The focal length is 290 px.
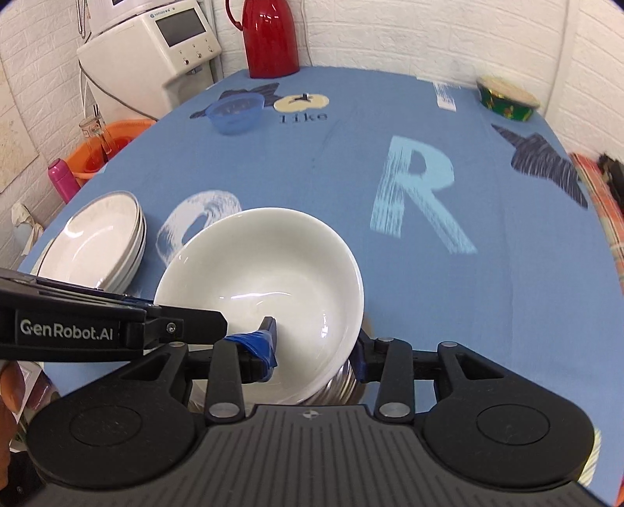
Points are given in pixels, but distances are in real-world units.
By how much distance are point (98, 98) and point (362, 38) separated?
0.888 m

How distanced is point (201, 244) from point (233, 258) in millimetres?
20

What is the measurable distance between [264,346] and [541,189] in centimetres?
43.9

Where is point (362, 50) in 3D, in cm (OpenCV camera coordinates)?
(13.1, -53.4, 62.1)

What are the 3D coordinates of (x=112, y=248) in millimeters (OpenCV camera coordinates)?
(-240, -7, 291)

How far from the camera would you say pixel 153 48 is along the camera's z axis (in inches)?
20.61

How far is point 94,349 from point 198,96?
2.403 ft

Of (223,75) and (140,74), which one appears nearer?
(140,74)

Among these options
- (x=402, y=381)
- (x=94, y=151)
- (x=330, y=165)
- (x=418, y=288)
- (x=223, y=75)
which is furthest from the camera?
(x=223, y=75)

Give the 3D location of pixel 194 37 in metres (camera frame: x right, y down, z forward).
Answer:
(-0.336, -0.616, 0.604)

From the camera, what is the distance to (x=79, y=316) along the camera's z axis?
61 millimetres

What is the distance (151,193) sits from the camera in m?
0.367

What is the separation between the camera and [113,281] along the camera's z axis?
0.219m

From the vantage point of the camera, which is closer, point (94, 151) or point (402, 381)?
point (402, 381)

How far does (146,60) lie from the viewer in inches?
22.01

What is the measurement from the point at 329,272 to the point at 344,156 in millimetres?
281

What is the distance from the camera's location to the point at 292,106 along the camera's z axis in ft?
1.652

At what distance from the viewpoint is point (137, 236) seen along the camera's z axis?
252 mm

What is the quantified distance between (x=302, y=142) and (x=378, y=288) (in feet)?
0.857

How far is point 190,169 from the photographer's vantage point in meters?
0.394

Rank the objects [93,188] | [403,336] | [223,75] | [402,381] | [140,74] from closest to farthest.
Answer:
1. [402,381]
2. [403,336]
3. [93,188]
4. [140,74]
5. [223,75]

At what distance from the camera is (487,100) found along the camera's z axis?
485 mm

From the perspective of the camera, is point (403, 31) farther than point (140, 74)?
No
